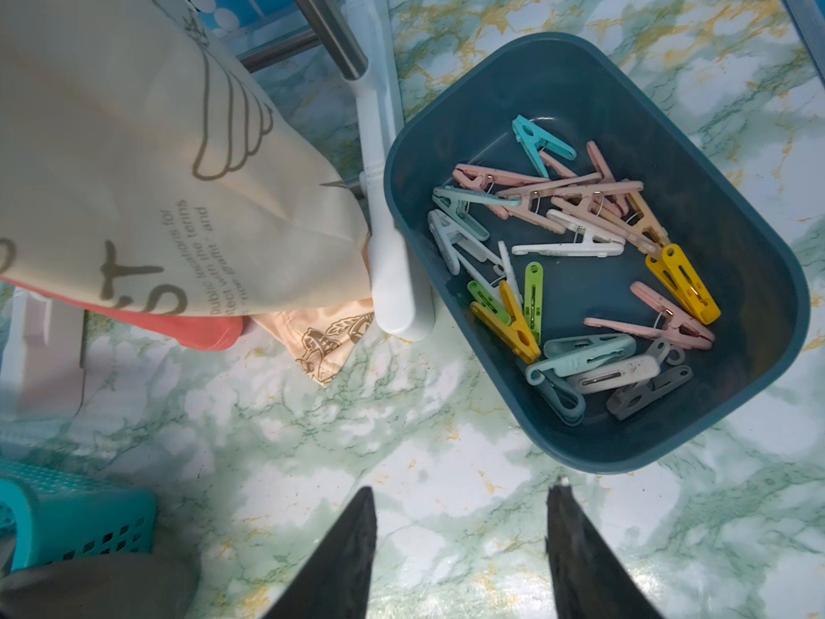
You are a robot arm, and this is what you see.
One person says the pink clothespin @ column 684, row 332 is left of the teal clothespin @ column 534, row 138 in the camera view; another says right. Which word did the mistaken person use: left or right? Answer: Left.
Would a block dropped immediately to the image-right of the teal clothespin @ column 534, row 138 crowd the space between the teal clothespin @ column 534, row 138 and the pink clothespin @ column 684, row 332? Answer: Yes.
